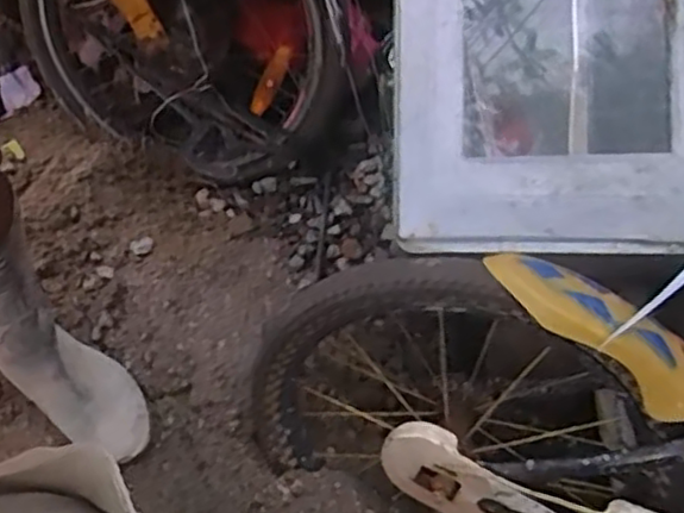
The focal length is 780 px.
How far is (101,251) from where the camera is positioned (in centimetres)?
101.2

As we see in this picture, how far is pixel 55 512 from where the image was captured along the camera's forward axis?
2.040ft

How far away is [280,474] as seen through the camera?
89.1 centimetres

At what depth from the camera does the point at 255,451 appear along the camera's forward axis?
35.69 inches

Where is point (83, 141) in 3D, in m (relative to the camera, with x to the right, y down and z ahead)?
(-0.379, -0.169, 1.100)

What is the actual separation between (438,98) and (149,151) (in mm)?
549

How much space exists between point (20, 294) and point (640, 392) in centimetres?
59.4

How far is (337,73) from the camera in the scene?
1.02 m

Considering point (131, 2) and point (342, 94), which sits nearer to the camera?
point (131, 2)

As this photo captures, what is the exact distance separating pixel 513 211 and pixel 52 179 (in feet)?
2.12

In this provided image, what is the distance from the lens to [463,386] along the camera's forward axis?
820mm

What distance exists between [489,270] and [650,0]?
0.29 m

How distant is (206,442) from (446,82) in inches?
19.77

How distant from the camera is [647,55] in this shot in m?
0.73

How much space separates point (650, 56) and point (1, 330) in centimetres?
69.7

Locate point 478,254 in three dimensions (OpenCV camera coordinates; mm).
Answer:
(118, -3, 702)

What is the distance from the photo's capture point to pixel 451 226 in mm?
708

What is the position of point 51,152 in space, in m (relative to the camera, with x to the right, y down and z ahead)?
(-0.427, -0.152, 1.101)

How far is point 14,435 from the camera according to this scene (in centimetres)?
96.2
